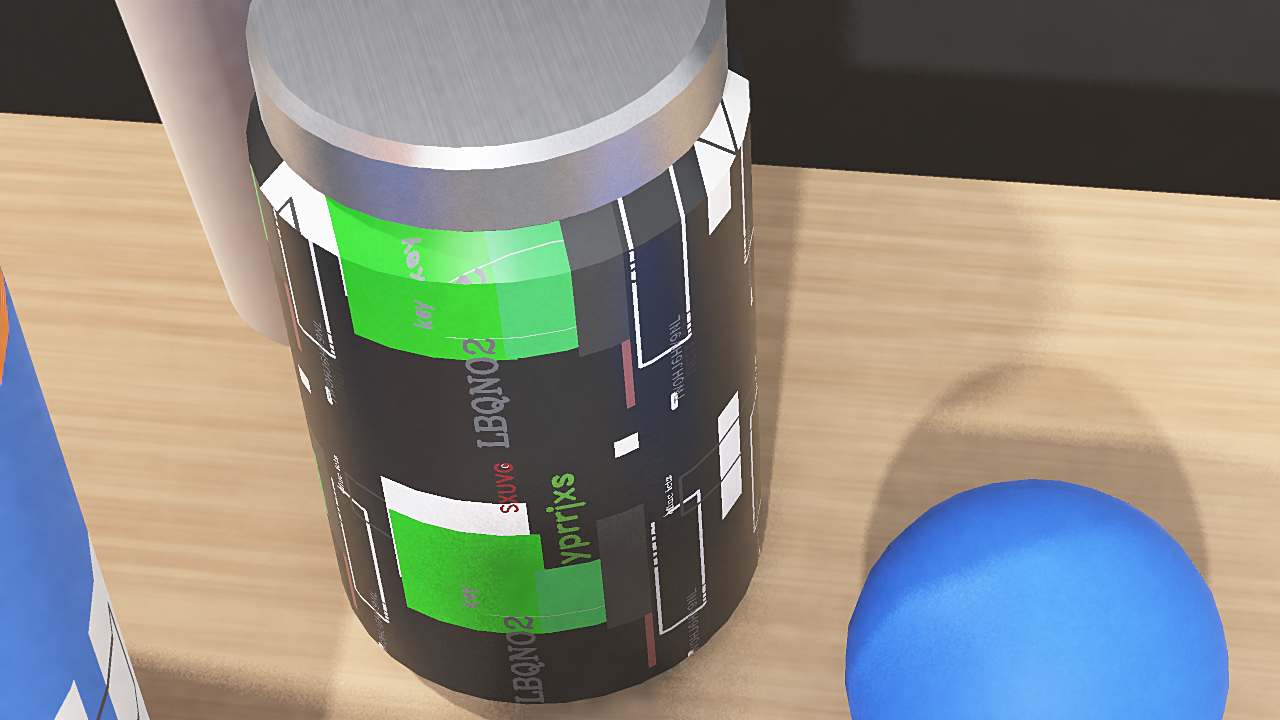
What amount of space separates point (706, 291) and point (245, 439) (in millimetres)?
130

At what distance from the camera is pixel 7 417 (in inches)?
10.24

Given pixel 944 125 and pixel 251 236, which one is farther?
pixel 944 125

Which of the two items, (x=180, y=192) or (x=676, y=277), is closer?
(x=676, y=277)

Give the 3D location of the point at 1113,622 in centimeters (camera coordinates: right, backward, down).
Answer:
(6.6, -35.6, 3.7)

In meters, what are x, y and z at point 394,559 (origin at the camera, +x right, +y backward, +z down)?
(-0.038, -0.394, 0.031)

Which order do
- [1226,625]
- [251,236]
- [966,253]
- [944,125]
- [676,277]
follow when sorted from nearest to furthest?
1. [676,277]
2. [1226,625]
3. [251,236]
4. [966,253]
5. [944,125]

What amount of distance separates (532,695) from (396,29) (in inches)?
4.61

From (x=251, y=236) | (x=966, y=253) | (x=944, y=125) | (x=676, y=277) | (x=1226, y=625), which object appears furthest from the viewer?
(x=944, y=125)

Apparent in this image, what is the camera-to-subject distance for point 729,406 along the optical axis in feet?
1.268

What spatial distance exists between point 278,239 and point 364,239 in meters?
0.020

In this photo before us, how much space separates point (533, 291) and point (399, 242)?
0.019 meters

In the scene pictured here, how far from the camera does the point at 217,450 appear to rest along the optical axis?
0.460 meters

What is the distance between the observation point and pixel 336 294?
354 millimetres

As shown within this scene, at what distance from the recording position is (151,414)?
1.533 ft

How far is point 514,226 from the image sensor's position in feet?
1.109

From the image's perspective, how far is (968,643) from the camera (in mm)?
358

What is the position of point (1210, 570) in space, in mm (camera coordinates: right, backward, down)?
(96, -429, 35)

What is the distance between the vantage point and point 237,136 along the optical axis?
0.431 m

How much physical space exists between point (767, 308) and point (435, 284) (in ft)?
0.473

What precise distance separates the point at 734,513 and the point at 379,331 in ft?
0.255

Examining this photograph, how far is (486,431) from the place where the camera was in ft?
1.191

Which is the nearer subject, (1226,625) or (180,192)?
(1226,625)
